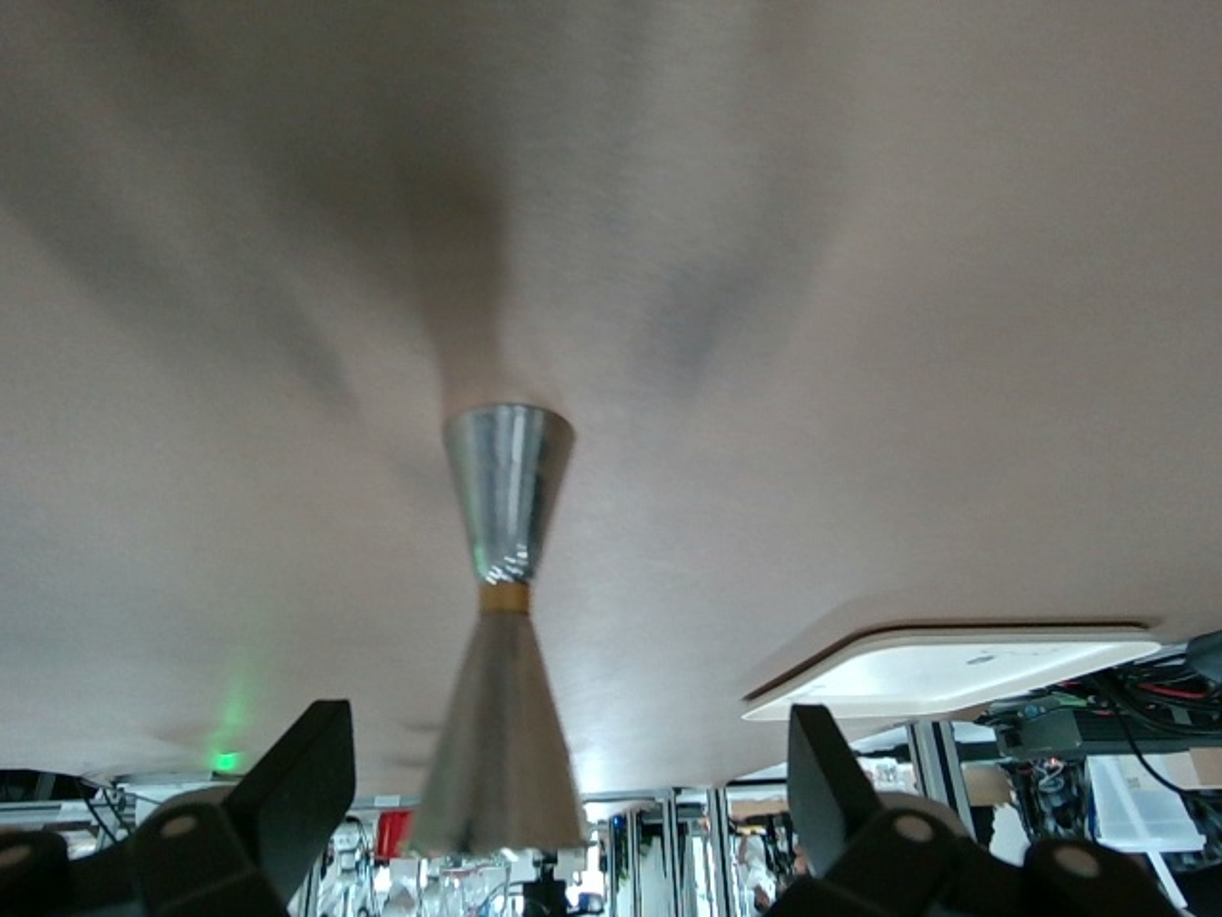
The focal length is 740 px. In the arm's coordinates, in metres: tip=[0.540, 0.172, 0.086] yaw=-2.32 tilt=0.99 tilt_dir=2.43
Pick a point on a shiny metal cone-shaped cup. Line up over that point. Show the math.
Shiny metal cone-shaped cup: pixel (499, 791)
Where the gripper would land: (559, 394)
Gap right in the image ≈ -0.017 m
Gap up in the image ≈ -0.008 m
Image right, in the arm's axes = (cos(yaw), sin(yaw)) = (cos(-2.32), sin(-2.32)) = (-0.681, -0.732)
Image up, in the arm's axes = (-sin(yaw), cos(yaw)) = (0.732, -0.681)
Move = gap right × image right + gap up × image up = -0.017 × (-0.681, -0.732) + (-0.008) × (0.732, -0.681) = (0.006, 0.018) m
Target = tip + move = (0.540, 0.172) + (0.006, 0.018) = (0.546, 0.190) m
Distance to move = √(0.006² + 0.018²) = 0.019 m
Lined up before the move (within 0.02 m)? 0.019 < 0.02, so yes
